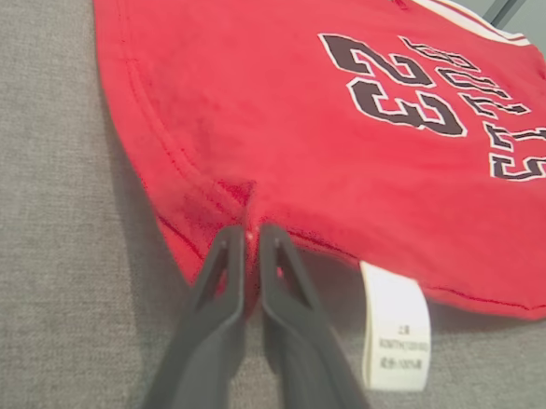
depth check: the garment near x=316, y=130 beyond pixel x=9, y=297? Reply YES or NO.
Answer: YES
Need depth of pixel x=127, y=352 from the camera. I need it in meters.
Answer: 0.140 m from the camera.
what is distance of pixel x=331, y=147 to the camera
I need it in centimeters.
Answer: Estimated at 21.7 cm.
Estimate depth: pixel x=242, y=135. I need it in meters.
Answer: Maybe 0.193 m.
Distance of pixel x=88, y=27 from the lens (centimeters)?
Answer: Approximately 22.4 cm.
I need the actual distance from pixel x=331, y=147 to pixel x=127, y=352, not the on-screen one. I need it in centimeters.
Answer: It's about 12.6 cm.
